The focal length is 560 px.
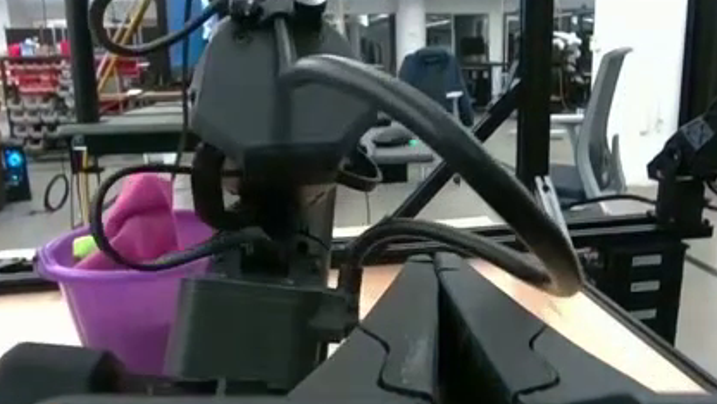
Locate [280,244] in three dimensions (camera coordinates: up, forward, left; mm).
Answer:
(-18, 241, 33)

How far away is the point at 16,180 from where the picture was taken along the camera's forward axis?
14.920ft

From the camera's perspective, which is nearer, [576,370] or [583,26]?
[576,370]

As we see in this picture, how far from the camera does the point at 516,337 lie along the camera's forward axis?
2.81 inches

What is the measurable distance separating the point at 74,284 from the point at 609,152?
2.425 m

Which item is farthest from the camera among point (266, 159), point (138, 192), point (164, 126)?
point (164, 126)

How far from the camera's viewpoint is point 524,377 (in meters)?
0.062

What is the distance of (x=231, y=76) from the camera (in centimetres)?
20.2

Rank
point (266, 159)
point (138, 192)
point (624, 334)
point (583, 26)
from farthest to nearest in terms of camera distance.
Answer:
point (583, 26) → point (624, 334) → point (138, 192) → point (266, 159)

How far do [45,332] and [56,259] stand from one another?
0.233 meters

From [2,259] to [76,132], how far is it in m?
0.510

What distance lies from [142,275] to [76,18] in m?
1.002

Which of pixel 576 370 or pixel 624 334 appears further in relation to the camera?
pixel 624 334

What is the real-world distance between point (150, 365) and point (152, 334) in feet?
0.090

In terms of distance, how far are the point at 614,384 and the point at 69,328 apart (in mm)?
643

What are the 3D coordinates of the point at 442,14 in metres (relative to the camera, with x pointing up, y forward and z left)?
(1.619, 4.734, -0.727)

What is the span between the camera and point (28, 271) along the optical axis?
74.2cm

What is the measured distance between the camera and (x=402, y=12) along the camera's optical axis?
4.727 m

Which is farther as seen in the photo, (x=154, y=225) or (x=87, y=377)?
(x=154, y=225)

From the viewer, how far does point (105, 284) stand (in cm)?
38.4

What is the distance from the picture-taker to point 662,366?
0.474m

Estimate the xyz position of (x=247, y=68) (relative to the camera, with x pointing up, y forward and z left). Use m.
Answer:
(0.048, 0.202, 0.040)

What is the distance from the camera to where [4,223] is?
3933 mm
